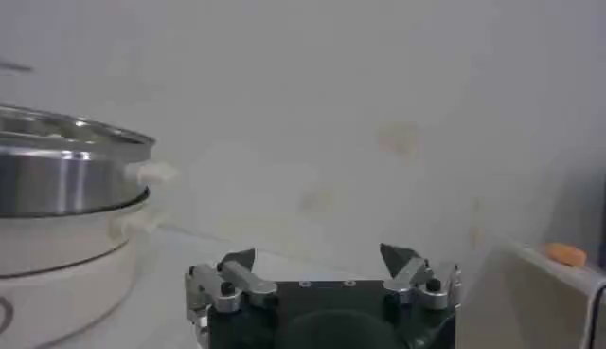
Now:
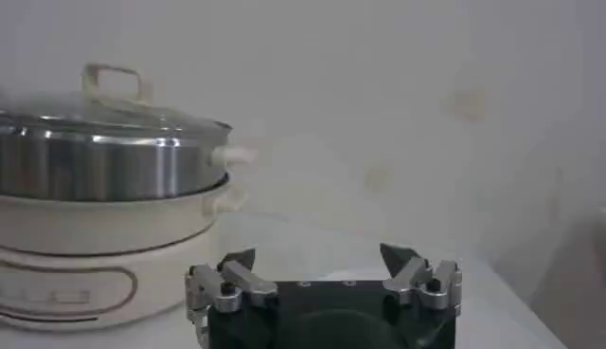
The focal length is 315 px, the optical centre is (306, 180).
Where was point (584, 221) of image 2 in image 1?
[497, 251]
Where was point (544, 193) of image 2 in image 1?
[465, 224]
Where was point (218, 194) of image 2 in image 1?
[131, 212]
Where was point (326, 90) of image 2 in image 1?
[267, 112]
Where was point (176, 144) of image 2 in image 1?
[85, 158]
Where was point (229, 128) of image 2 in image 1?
[152, 142]
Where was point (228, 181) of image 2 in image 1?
[147, 198]
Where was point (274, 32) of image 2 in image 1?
[219, 51]
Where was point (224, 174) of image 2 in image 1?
[144, 189]
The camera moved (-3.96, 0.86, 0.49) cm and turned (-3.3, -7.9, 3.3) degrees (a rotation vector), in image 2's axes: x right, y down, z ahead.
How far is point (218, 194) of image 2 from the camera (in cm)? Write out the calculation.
In image 1: (131, 212)
Lens distortion: small
Without the rotation = (131, 212) rotated by (3.3, 7.9, -3.3) degrees = (186, 200)
Parallax in x = 186 - 218 = -32 px
Pixels from centre = 186 - 306 = -120 px
Depth = (focal length * move right - pixels from centre * move ahead) / parallax = (315 * (-3.96) - (-120) * 0.49) / (-32) = (-1247.4 - (-58.8)) / (-32) = -1188.6 / (-32) = 37.1 cm
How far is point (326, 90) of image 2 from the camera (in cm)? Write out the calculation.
In image 1: (267, 112)
Lens distortion: small
Without the rotation = (267, 112) rotated by (3.3, 7.9, -3.3) degrees = (306, 95)
Parallax in x = 306 - 326 = -20 px
Pixels from centre = 306 - 306 = 0 px
Depth = (focal length * move right - pixels from centre * move ahead) / parallax = (315 * (-3.96) - 0 * 0.49) / (-20) = (-1247.4 - 0) / (-20) = -1247.4 / (-20) = 62.4 cm
